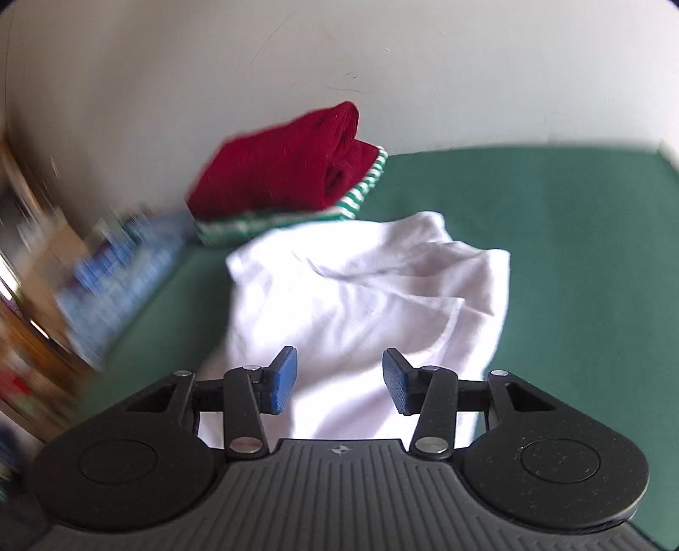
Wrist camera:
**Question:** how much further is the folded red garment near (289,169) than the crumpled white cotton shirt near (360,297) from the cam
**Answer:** 5.7 cm

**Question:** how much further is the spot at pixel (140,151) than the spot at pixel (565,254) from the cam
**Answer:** 43.7 cm

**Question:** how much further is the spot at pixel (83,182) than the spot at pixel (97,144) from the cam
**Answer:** 17.2 cm

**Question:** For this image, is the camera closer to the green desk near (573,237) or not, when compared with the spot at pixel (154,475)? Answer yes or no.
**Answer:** no

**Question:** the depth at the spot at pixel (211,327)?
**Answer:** 30.8 cm

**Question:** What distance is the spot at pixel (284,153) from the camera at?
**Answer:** 31.3 cm

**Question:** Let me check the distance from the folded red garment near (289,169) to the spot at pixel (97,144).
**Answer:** 83.4 cm

